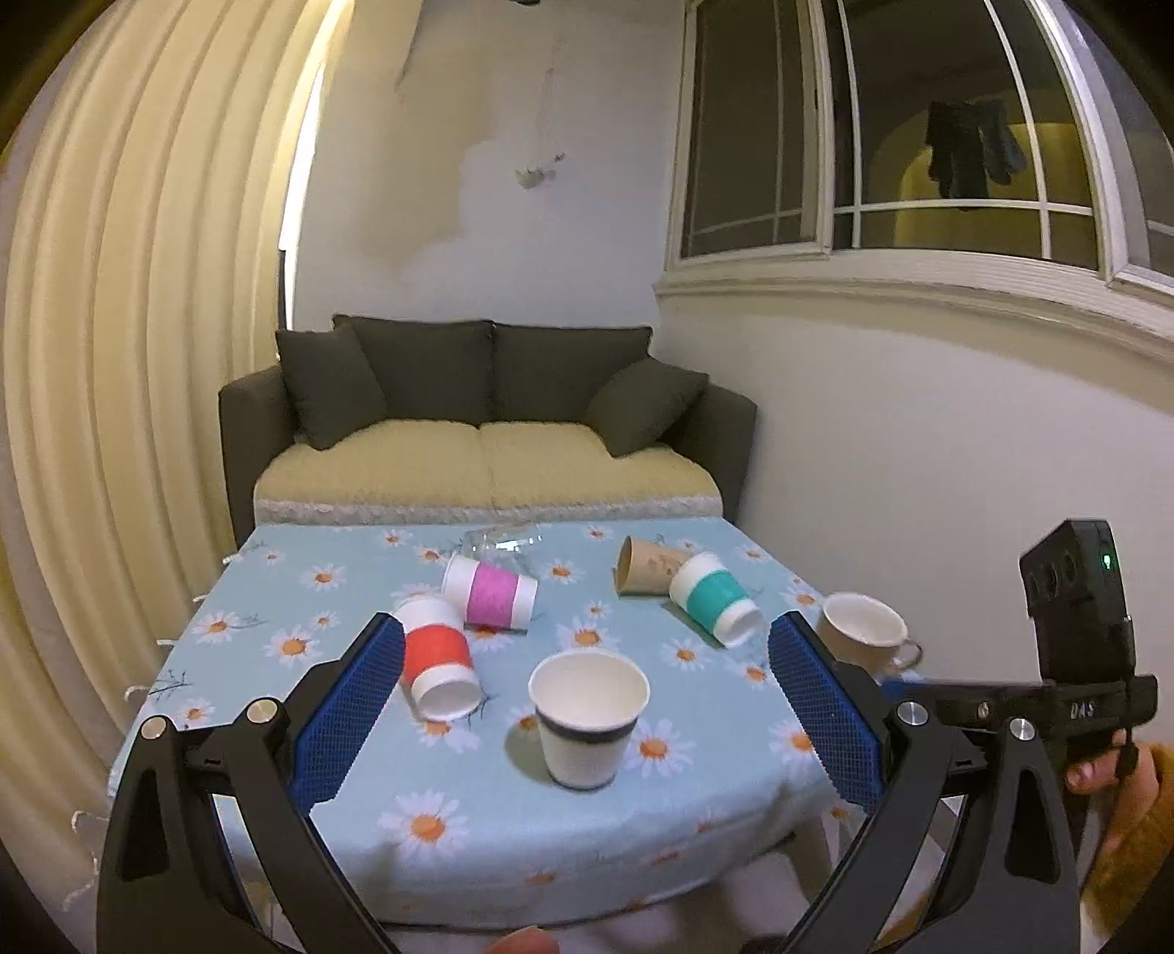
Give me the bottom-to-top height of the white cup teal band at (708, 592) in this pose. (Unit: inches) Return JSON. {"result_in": 2.8}
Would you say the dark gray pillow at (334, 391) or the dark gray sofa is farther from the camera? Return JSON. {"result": "dark gray sofa"}
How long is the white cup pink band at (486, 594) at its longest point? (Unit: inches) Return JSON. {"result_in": 3.6}
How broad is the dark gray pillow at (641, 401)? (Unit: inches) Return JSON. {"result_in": 11.6}
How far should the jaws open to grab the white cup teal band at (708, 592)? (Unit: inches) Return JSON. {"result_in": 2.4}
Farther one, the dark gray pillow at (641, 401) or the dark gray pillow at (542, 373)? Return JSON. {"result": "dark gray pillow at (542, 373)"}
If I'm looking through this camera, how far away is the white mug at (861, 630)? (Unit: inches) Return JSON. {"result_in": 15.6}
